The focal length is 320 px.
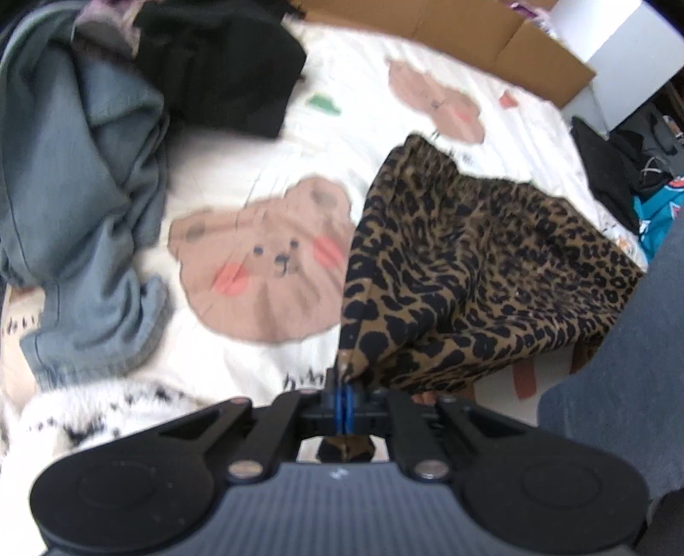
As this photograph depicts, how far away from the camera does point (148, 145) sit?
0.889 ft

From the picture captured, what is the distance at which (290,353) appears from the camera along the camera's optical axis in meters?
0.306

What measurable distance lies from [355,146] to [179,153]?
0.239 metres

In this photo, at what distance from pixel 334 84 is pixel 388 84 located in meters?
0.103

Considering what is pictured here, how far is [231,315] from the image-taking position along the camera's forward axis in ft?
0.996

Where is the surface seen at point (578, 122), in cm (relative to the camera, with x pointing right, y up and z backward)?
(68.5, 49.9, -58.9)

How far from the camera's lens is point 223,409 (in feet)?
0.279

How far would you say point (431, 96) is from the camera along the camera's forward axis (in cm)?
48.2

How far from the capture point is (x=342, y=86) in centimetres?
44.0

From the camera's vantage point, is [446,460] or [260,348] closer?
[446,460]

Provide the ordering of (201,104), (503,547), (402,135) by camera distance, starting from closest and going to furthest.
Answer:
(503,547) → (201,104) → (402,135)

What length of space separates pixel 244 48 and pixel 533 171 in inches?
21.14

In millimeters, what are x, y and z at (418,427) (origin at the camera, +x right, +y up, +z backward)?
(21, -33, -76)

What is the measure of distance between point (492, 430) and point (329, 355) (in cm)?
24.4

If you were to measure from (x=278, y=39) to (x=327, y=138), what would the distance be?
16.7 centimetres

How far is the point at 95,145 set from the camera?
0.211 metres

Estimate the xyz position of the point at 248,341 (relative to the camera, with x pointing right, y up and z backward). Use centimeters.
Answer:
(-8.6, -4.1, -29.9)

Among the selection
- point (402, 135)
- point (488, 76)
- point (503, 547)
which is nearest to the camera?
point (503, 547)

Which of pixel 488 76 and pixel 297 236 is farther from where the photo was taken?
pixel 488 76

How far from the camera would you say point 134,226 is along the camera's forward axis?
0.964ft

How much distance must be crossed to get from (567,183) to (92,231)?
811mm

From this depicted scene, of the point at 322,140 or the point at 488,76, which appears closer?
the point at 322,140

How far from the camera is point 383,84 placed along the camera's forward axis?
462mm
